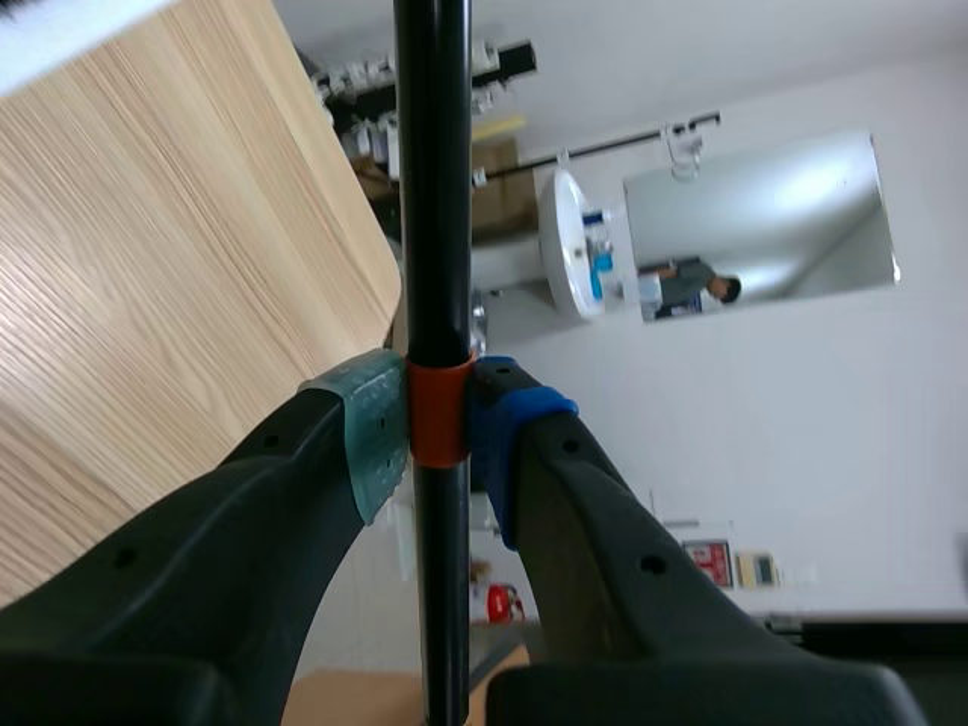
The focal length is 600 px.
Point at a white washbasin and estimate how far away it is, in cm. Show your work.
Position in the image: (563, 200)
Opposite edges: (553, 175), (579, 318)
Size in pixels = √((579 - 553)² + (318 - 175)²) = 145 px
Actual size ≈ 50.8 cm
Depth = focal length × actual size / size in pixels = 600 × 50.8 / 145 = 210.2 cm
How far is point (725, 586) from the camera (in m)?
2.28
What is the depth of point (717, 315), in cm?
231.6
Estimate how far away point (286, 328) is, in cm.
47.0
